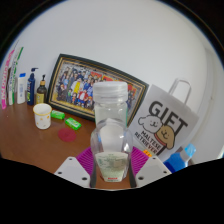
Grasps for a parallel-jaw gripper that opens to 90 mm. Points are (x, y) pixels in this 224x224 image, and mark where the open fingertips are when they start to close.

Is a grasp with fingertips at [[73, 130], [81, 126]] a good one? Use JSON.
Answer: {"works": true}

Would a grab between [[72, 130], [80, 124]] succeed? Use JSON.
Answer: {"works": true}

